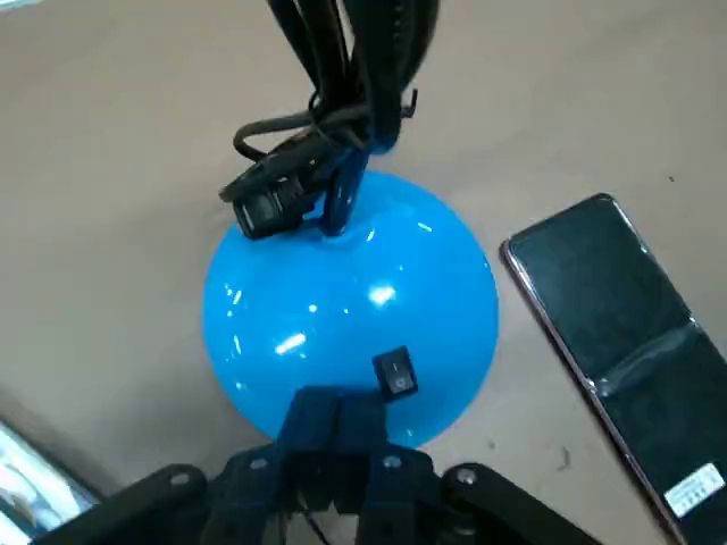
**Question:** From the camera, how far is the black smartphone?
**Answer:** 0.216 m or so.

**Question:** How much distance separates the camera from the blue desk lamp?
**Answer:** Depth: 0.206 m.

